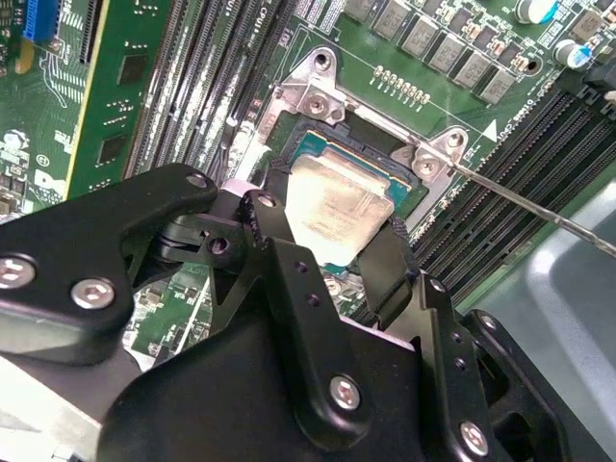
Q1. Estimate how far from the lens the surface at column 316, row 192 is. (in centimeters)
A1. 14

Q2. Report the point-to-point distance between the surface at column 320, row 362 and the surface at column 372, row 335. (in centimeters)
A2. 3

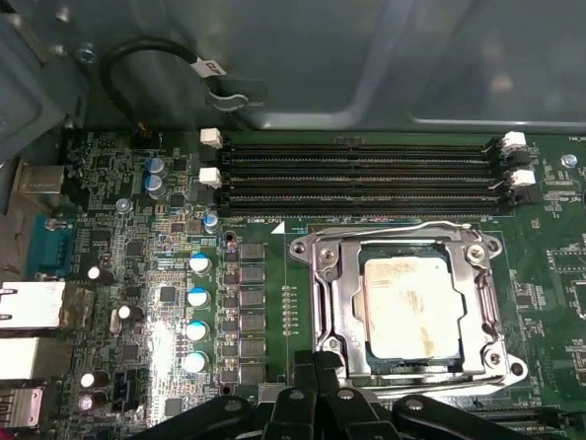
Q3. Estimate how far from the lens the surface at column 373, row 96 is. (in centimeters)
A3. 18

Q4. Report the point-to-point distance between the surface at column 535, row 201 and the surface at column 540, row 361. (in centimeters)
A4. 7

